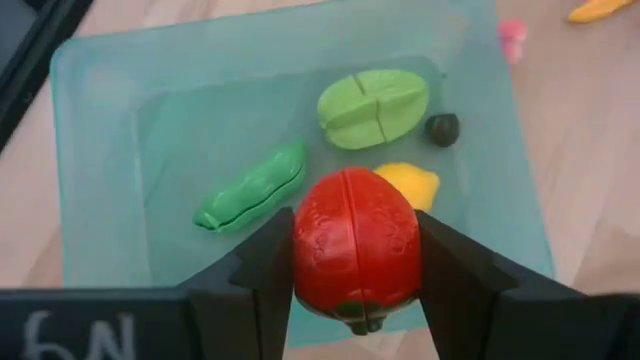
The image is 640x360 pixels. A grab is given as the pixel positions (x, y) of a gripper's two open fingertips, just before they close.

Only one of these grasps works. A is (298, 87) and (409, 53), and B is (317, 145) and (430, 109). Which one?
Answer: B

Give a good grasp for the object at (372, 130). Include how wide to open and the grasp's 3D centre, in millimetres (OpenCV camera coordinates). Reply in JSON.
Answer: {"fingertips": [[355, 68], [384, 164]], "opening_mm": 71, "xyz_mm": [35, -42, 223]}

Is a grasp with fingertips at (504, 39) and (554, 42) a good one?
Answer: No

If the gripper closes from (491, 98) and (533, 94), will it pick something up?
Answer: No

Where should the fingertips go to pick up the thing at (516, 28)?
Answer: [[474, 48], [524, 49]]

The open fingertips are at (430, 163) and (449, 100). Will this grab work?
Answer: Yes

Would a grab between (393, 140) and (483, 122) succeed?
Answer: No

